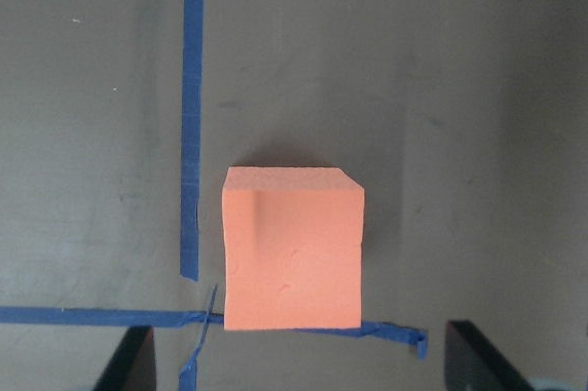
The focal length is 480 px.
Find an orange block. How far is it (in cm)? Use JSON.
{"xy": [292, 220], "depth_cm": 19.9}
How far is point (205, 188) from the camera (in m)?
0.256
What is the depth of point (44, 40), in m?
0.244
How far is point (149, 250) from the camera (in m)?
0.261
